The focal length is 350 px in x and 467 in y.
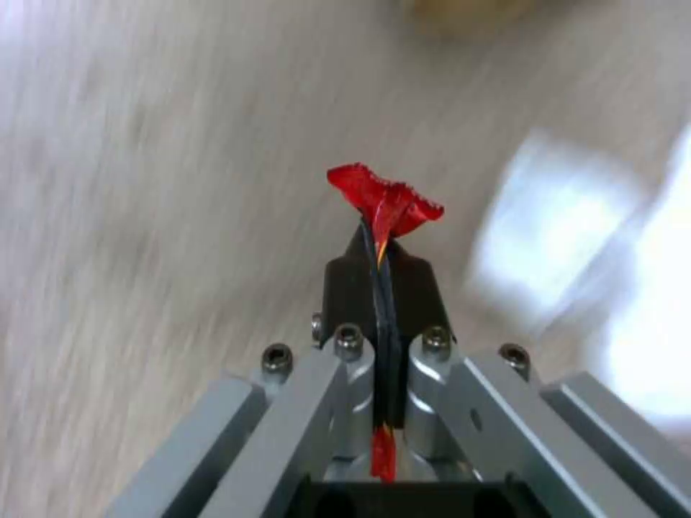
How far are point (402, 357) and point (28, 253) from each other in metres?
0.17

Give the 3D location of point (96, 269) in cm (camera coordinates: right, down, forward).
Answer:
(-11.3, 0.3, 15.8)

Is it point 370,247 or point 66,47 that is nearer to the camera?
point 370,247

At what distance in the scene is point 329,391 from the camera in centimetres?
7.8

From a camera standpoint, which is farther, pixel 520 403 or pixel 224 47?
pixel 224 47

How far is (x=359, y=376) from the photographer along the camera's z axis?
8.9 cm

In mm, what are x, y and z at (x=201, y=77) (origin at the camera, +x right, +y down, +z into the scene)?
(-76, -73, 184)

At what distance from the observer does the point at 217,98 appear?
0.593ft

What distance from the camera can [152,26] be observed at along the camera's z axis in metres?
0.19

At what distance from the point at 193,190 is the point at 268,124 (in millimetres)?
44

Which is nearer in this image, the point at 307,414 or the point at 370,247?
the point at 307,414

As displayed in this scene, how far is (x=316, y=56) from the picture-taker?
0.19 metres

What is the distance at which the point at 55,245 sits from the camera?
16.0 cm

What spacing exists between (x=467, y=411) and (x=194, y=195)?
0.463 feet

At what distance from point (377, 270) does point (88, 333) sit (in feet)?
0.42

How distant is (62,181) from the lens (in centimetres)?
16.8

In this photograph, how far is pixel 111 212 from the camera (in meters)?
0.16

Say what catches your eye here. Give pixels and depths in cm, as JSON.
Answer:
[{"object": "thin red wrapper", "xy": [384, 205], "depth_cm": 12.7}]
